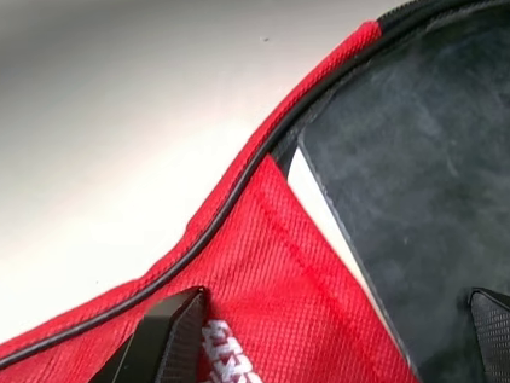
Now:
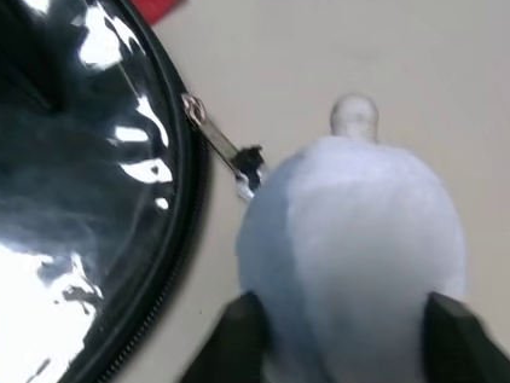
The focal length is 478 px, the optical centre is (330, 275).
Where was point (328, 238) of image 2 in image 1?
out of view
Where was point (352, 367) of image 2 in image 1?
out of view
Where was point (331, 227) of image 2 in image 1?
out of view
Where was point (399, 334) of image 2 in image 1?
out of view
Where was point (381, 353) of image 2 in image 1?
out of view
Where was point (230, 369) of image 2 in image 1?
on the gripper
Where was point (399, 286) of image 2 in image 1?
out of view
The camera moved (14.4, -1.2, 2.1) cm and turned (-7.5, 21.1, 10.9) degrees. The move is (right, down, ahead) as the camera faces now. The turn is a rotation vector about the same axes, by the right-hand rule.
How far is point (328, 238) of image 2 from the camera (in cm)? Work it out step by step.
Same point in image 1: out of view, so can't triangulate
Depth ≈ 11.5 cm
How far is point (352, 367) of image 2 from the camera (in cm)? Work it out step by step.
Same point in image 1: out of view, so can't triangulate
Depth ≈ 12.1 cm
